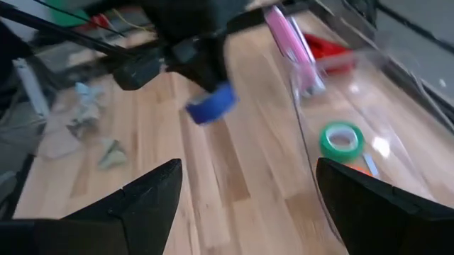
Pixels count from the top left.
Assess: is the blue tape roll near column 207, row 107 narrow enough for a finger spread of 20 millimetres?
no

In the wrist camera image, does the blue tape roll near column 207, row 107 need to be moved right or left to be at the green roll near column 342, row 130?
right

